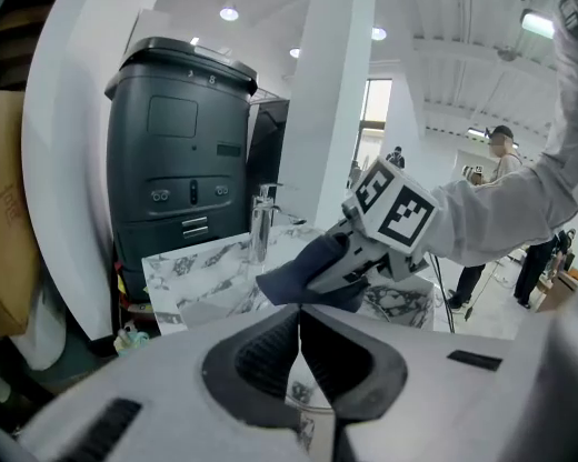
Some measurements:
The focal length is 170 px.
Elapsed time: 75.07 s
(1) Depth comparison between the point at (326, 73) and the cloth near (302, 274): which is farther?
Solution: The point at (326, 73)
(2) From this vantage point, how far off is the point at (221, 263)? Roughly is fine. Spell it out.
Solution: Thirty-five centimetres
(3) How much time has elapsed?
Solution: The elapsed time is 75.07 s.
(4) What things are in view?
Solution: In view are gripper fingers, a second gripper with square markers, a dark cloth, a faucet, a marble-patterned surface, a tall dark bin, a cardboard box, a white pillar and some people.
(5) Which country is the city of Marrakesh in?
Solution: Morocco
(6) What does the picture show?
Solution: A robot's wrist camera sees its own black gripper fingers in front of a marble-patterned surface with a faucet, while another gripper with square black-and-white markers holds a dark cloth and people stand in the background.
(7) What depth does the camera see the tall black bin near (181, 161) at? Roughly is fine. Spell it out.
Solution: Forty-eight centimetres
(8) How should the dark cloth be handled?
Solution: Pinch it gently but firmly by a loose fold and lift it slowly so it doesn't snag on anything.
